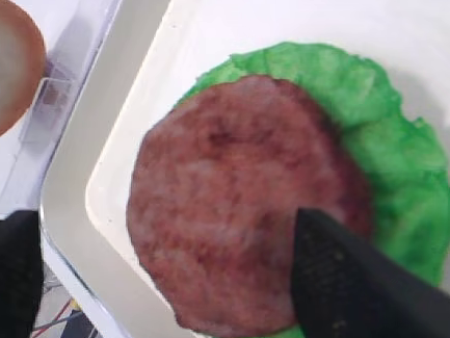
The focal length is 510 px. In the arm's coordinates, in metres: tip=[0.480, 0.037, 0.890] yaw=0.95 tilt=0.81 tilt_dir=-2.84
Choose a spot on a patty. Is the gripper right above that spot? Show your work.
Patty: pixel (237, 202)
Spot straight below the gripper: (267, 226)
Error right in the image ~ -0.011 m
Error up in the image ~ 0.007 m
Image right, in the arm's axes = (cos(yaw), sin(yaw)) = (cos(0.95), sin(0.95)) = (0.582, 0.813)
Image up, in the arm's axes = (-sin(yaw), cos(yaw)) = (-0.813, 0.582)
Move = error right * image right + error up * image up = -0.011 * (0.582, 0.813) + 0.007 * (-0.813, 0.582) = (-0.012, -0.005) m
Goal = tip + move = (0.480, 0.037) + (-0.012, -0.005) = (0.468, 0.032) m
Distance to move = sqrt((-0.012)**2 + (-0.005)**2) = 0.013 m
Lined up (within 0.02 m)? 0.013 < 0.02, so yes
